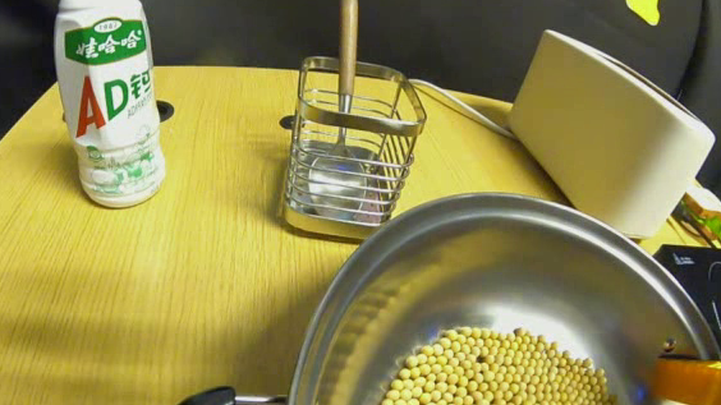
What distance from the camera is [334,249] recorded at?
10.43 inches

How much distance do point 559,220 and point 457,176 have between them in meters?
0.178

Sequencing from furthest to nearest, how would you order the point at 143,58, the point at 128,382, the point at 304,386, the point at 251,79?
1. the point at 251,79
2. the point at 143,58
3. the point at 128,382
4. the point at 304,386

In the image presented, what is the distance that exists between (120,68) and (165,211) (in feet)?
0.370

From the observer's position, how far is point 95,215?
22.6 cm

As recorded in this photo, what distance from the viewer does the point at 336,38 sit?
0.571m

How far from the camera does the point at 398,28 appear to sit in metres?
0.584

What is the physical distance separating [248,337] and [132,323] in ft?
0.201

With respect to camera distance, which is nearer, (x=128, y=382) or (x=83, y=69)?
(x=128, y=382)

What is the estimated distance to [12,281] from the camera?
0.535 ft

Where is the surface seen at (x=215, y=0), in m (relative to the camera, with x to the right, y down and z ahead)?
(-0.170, -0.320, 0.472)

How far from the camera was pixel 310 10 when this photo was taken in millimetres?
527

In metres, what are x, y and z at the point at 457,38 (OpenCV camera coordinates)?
(0.177, -0.303, 0.620)

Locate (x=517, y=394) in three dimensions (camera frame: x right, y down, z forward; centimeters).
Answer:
(9.7, 11.4, 19.6)

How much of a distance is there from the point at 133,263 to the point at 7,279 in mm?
80

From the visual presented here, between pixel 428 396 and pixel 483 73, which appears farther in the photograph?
pixel 483 73

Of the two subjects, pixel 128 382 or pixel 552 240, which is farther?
pixel 552 240

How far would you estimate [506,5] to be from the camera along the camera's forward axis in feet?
1.940

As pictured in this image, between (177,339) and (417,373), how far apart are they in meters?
0.124

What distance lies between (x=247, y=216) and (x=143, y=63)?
0.132 meters

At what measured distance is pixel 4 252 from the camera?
17.7 centimetres

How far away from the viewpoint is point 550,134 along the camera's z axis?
0.426m

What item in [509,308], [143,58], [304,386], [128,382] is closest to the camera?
[304,386]
